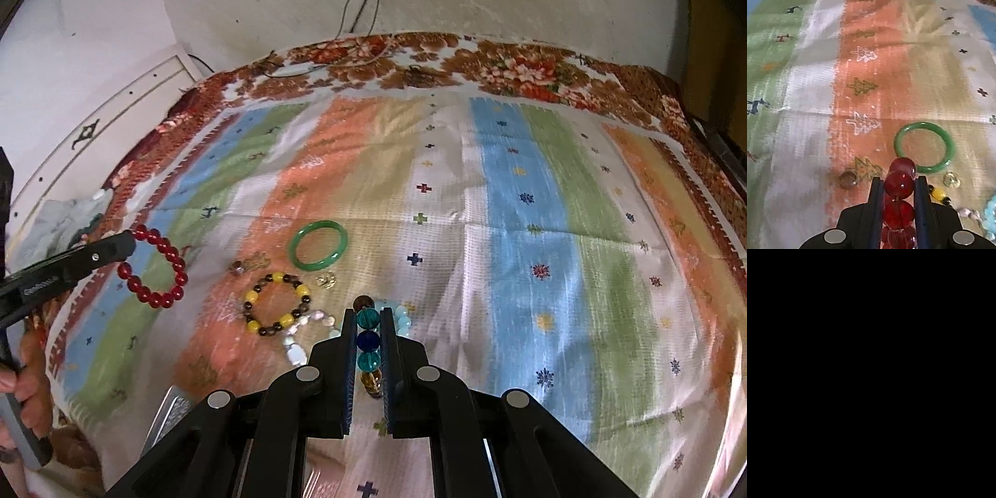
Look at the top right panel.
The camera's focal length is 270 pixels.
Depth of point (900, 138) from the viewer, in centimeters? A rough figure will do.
approximately 34 cm
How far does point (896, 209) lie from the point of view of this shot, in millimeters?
approximately 110 mm
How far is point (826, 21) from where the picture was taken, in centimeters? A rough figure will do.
approximately 48 cm
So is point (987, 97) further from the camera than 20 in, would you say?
no
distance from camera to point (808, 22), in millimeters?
approximately 471 mm
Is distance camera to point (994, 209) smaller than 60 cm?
yes
